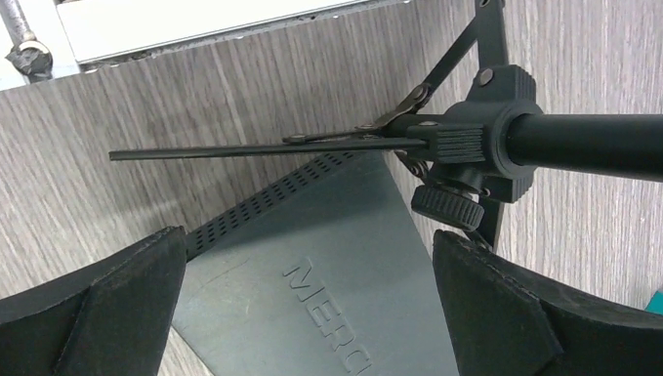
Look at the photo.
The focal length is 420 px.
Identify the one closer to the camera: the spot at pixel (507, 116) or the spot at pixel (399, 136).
spot at pixel (507, 116)
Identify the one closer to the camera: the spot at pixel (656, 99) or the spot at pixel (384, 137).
spot at pixel (384, 137)
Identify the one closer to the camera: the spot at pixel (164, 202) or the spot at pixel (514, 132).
spot at pixel (514, 132)
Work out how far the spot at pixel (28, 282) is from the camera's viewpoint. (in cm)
15.6
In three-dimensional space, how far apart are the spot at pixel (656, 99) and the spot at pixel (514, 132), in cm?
16.7
